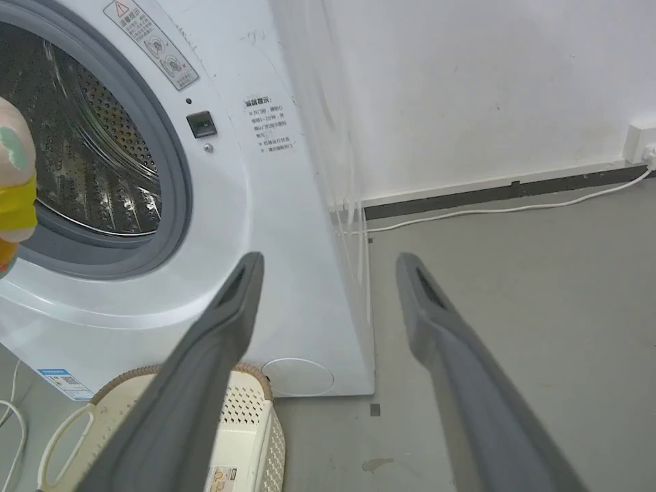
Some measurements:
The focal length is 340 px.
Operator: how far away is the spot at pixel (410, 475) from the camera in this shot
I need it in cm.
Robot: 47.0
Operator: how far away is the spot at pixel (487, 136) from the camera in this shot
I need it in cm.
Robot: 79.7
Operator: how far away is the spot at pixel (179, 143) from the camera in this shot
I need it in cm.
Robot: 32.1
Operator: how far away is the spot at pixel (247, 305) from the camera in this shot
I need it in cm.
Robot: 8.9
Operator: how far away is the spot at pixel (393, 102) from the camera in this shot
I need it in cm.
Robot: 76.7
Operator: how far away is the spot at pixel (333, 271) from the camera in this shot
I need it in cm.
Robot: 37.7
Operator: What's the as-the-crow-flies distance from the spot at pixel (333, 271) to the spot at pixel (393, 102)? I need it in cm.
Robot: 54.9
